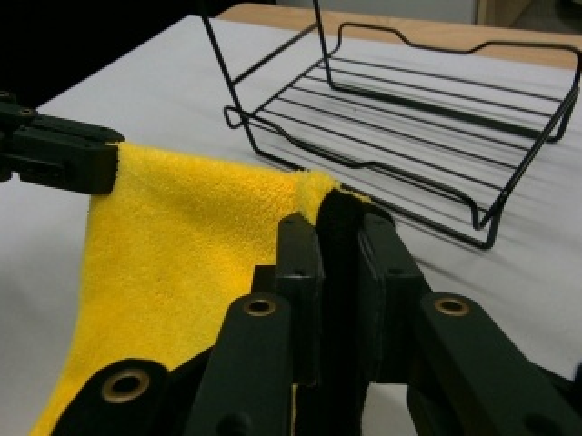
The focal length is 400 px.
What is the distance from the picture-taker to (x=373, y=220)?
3.76 inches

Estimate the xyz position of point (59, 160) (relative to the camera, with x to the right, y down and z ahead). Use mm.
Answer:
(-98, -24, 168)

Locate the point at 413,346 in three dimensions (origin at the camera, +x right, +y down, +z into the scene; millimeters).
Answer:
(23, 24, 73)

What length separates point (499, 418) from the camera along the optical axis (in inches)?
1.78

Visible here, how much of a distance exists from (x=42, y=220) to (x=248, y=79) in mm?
245

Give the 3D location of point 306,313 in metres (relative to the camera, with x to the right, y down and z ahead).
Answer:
(0.003, 0.018, 0.074)

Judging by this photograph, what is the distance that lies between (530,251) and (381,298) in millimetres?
185

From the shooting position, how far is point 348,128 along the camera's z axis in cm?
33.0

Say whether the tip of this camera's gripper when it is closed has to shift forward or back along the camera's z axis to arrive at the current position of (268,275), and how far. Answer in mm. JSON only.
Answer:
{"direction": "back", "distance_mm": 24}

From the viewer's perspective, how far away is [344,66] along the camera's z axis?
1.313ft

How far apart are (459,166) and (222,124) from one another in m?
0.22

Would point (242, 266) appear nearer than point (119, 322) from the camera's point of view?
Yes

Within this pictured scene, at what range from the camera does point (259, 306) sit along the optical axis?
2.79 inches

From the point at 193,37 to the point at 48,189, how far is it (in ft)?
1.00

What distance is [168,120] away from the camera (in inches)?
16.20

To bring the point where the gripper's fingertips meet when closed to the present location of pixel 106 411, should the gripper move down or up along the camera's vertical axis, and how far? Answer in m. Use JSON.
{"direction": "down", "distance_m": 0.018}

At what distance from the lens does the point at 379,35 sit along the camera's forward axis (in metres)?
0.47

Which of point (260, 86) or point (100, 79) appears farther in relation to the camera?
point (100, 79)

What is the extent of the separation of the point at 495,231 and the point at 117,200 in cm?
19.2

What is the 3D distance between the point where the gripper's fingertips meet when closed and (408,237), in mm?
145

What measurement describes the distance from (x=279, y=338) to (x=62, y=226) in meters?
0.33

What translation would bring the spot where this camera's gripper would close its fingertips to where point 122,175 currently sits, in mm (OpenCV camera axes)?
(-86, -26, 66)

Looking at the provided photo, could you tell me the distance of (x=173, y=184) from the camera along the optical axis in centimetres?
16.8

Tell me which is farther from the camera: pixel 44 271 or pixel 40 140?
pixel 44 271

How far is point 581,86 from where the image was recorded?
29.7 cm

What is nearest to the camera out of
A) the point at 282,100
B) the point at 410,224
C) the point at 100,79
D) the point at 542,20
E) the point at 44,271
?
the point at 410,224

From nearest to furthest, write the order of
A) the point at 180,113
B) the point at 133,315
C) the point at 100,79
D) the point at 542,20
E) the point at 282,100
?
1. the point at 133,315
2. the point at 282,100
3. the point at 180,113
4. the point at 100,79
5. the point at 542,20
